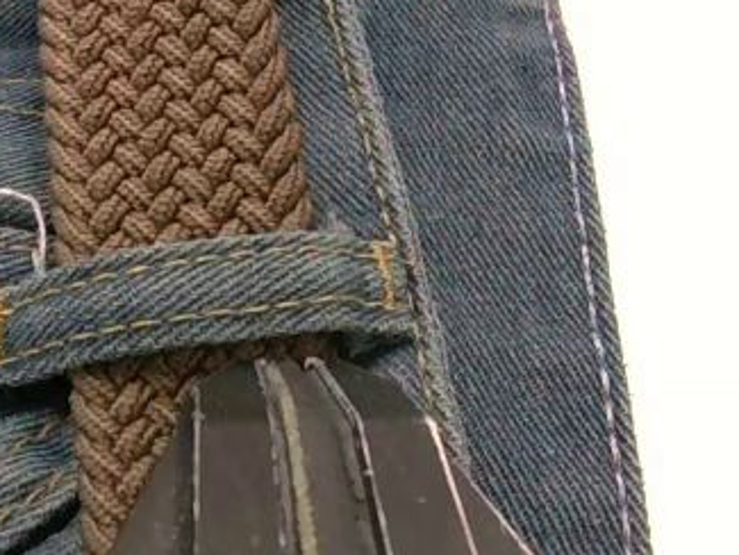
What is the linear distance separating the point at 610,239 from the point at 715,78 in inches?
1.43

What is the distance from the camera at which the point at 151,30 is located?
0.365ft

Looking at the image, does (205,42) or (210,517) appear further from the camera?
(205,42)

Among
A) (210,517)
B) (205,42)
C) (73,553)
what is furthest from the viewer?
(205,42)

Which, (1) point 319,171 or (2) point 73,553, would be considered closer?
(2) point 73,553

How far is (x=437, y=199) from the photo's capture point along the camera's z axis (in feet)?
0.409

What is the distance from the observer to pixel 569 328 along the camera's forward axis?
11.6 cm

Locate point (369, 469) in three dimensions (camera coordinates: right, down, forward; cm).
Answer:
(0.0, 1.4, 6.7)

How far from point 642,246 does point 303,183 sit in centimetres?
5.4

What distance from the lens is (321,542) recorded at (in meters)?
0.062

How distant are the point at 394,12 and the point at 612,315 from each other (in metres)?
0.055

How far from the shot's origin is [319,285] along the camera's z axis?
0.322 ft

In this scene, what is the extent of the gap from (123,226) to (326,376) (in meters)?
0.033

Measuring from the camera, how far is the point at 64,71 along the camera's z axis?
0.357 ft

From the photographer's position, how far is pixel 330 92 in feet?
0.393

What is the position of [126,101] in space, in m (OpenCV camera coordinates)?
(-0.029, -0.021, 0.107)

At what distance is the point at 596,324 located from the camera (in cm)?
11.6

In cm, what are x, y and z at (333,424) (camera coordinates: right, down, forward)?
(-0.3, 1.2, 7.4)

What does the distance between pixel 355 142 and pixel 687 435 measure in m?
0.055

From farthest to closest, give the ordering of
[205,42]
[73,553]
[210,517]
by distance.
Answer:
[205,42] → [73,553] → [210,517]

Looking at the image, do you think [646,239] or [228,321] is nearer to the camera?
[228,321]

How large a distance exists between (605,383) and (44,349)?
65mm

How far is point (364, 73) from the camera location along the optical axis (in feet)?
0.405
